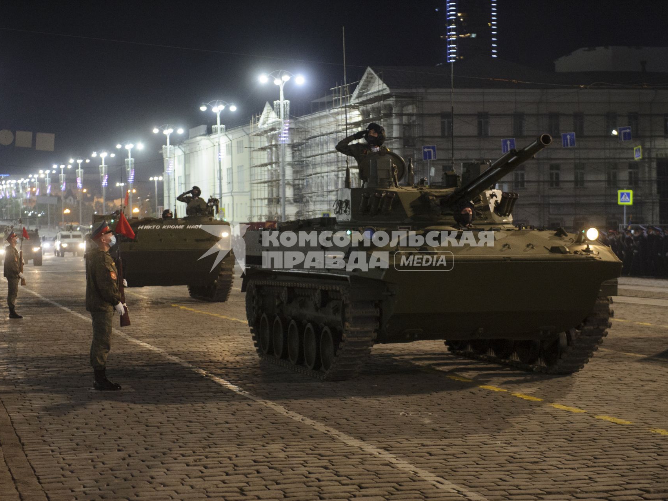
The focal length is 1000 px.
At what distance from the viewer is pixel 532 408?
955 cm

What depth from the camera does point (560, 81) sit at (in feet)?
191

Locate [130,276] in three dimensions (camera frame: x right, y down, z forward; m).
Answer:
(-4.72, 0.61, 23.12)

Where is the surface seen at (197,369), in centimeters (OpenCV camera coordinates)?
(-168, 147, 1230)

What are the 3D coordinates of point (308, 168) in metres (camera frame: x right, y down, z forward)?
(-1.56, -5.04, 60.95)

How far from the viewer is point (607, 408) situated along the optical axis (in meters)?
9.55

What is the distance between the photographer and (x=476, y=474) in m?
7.05

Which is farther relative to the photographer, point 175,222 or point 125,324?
point 175,222

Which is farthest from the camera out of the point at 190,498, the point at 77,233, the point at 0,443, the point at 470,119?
the point at 77,233

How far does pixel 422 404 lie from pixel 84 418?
10.6ft

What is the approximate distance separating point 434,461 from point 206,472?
1684 millimetres

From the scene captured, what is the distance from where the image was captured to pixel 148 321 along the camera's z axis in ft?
63.3

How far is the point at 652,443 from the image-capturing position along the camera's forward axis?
26.1 ft

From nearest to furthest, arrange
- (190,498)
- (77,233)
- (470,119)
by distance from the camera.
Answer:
(190,498) → (470,119) → (77,233)

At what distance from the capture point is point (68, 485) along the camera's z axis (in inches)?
268

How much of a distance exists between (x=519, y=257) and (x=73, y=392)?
197 inches

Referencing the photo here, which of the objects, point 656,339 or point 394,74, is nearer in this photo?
point 656,339

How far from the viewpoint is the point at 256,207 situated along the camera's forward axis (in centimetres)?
6974

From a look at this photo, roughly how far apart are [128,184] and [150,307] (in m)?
36.7

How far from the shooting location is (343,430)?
8.56m

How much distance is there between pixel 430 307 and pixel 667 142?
50390 millimetres

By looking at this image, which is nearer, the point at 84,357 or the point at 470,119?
the point at 84,357

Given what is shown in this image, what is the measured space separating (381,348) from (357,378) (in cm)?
310
